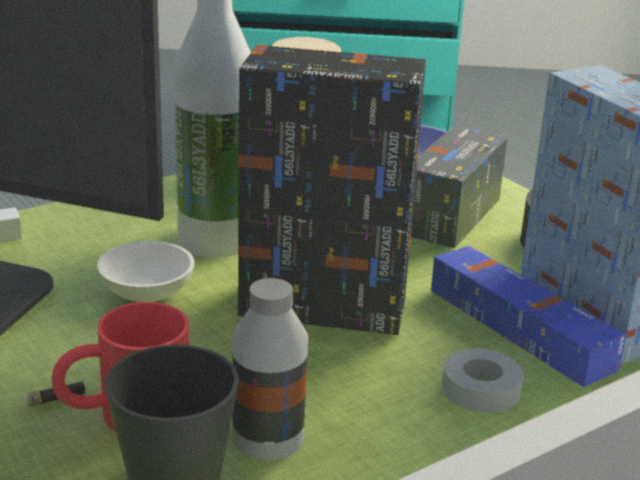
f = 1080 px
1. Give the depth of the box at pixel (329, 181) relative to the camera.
Approximately 0.894 m.
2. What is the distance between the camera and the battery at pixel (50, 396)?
Approximately 0.839 m.
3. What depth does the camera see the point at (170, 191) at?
Approximately 1.198 m.
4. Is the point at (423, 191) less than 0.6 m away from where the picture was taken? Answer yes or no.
No.
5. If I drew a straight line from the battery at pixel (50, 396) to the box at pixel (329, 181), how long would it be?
Approximately 0.281 m.
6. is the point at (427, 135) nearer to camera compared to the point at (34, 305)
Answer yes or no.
No.
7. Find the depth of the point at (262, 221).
Approximately 0.921 m.
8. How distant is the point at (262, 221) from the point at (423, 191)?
Approximately 0.232 m.
